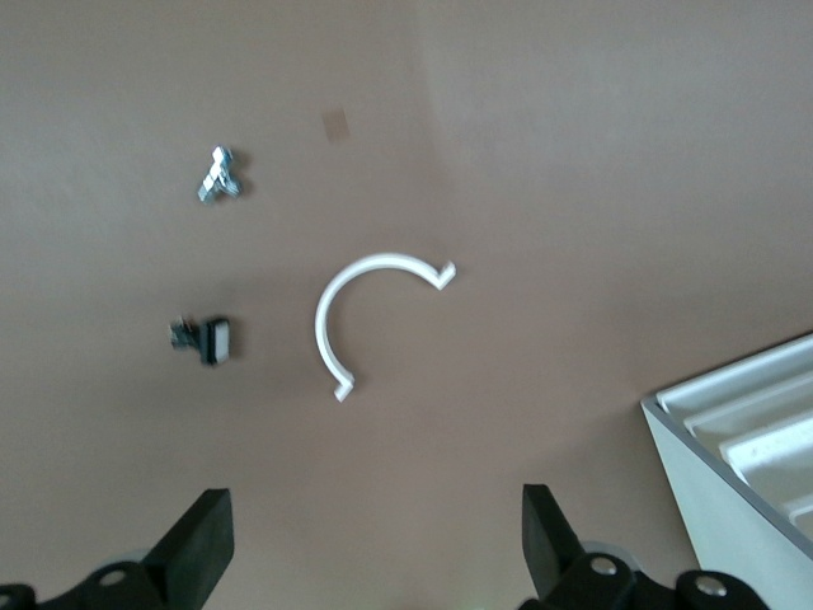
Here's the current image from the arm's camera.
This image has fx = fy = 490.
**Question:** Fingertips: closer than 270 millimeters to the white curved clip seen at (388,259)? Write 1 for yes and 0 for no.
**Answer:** 0

